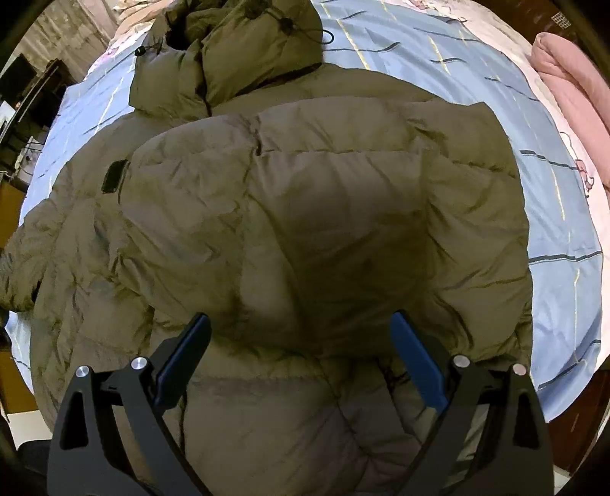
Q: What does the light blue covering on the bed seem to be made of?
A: Woven fabric, perhaps cotton
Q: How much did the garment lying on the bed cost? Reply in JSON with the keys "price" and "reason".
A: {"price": null, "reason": "The photo shows no price, so the cost can't be told."}
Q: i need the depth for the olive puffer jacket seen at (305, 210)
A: 13.8cm
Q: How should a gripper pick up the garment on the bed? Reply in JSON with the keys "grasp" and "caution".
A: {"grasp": "Pinch a fold of the fabric between the jaws, then lift slowly", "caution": "Avoid snagging the cord or tearing the thin shell"}
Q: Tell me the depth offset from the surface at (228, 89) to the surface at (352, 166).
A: -6.0cm
